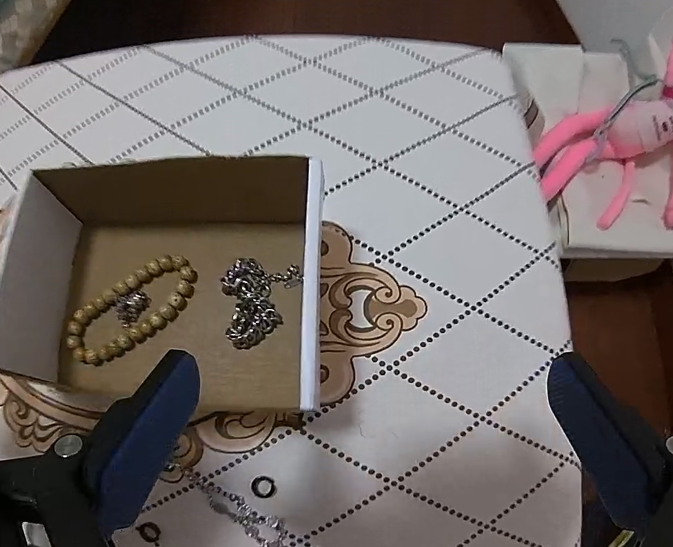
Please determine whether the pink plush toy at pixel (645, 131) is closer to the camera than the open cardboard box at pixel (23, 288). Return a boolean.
false
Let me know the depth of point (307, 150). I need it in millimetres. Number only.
284
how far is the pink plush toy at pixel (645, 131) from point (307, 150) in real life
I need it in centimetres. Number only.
58.0
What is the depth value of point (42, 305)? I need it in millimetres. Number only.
217
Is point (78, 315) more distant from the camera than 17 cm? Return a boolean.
true
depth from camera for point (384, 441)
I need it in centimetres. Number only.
22.3
